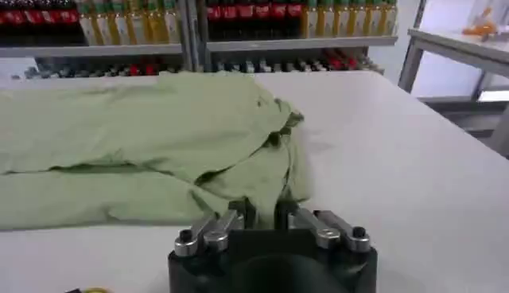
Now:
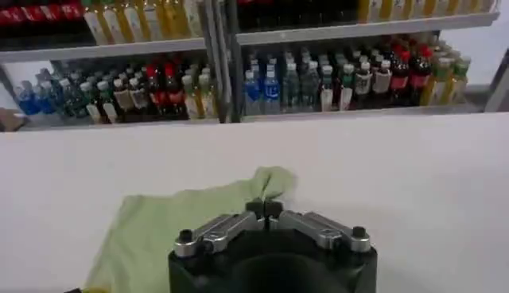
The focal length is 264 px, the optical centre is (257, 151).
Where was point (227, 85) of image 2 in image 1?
hidden
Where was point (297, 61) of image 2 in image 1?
[255, 66]
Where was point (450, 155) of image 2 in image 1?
[314, 85]
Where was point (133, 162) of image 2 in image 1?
[142, 88]
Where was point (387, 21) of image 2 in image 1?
[321, 38]
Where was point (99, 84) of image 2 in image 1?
hidden
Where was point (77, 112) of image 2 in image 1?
hidden
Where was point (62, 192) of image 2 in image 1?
[103, 97]
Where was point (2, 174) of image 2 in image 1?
[61, 93]
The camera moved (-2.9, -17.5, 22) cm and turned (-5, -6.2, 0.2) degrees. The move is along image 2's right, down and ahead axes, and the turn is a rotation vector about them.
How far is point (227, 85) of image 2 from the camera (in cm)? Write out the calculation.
Match in image 1: hidden, so can't triangulate
Estimated depth: about 96.4 cm
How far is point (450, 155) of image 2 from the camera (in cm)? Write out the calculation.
Match in image 1: (314, 85)
Lens distortion: small
Corrected for the turn = (314, 85) rotated by (5, 6.2, -0.2) degrees = (346, 57)
Disparity in x = 346 - 450 = -104 px
Pixels from centre = 346 - 257 = 89 px
Depth = (focal length * move right - pixels from centre * move ahead) / disparity = (264 * (-2.9) - 89 * 22) / (-104) = (-765.6 - 1958) / (-104) = -2723.6 / (-104) = 26.2 cm
